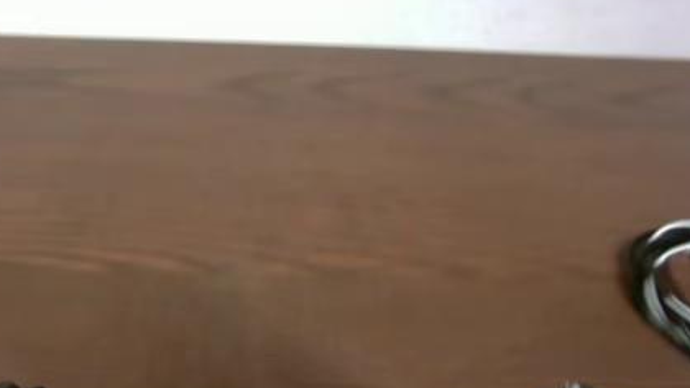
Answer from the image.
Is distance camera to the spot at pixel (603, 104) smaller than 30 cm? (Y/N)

N

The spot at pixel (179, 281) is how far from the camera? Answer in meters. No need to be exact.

0.32 m

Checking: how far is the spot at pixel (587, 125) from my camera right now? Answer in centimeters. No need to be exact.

53 cm

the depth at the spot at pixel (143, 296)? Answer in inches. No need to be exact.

12 in

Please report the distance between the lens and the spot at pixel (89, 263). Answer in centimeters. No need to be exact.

33 cm

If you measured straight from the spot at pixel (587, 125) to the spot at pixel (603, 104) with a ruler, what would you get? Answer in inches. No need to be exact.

2 in

